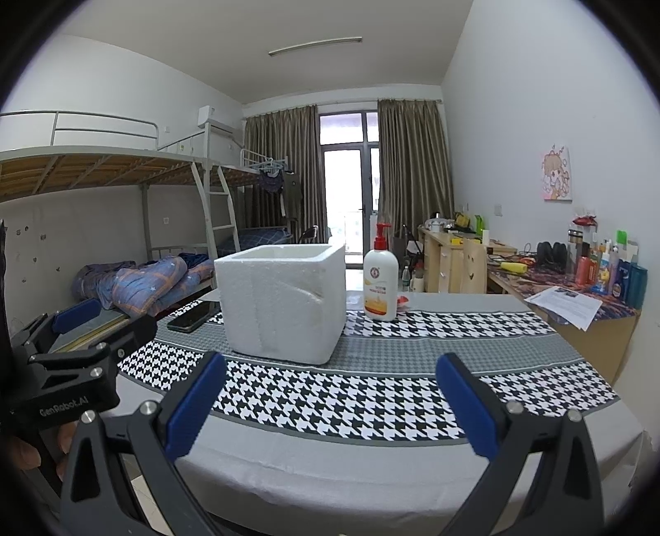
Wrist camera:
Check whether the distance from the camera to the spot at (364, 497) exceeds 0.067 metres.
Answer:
Yes
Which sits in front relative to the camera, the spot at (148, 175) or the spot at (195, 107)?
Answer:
The spot at (148, 175)
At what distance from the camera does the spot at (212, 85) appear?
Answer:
2.67 metres
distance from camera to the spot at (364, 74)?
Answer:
2.80 metres
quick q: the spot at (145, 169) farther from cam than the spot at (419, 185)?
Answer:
No
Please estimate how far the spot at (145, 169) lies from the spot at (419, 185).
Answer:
3.44 metres
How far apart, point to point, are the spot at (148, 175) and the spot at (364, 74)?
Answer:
3.21 metres
